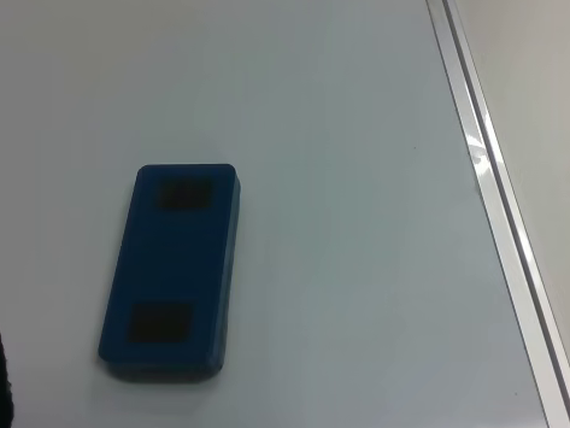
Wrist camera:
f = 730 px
deeper of point (130,182) and point (106,373): point (130,182)
point (40,109) distance from lens (centimeters): 46.6
depth reading for point (372,119) (centimeters): 44.4
camera-to-point (178,222) distance (centimeters): 38.3
camera-to-point (89,212) distance (centimeters): 41.7
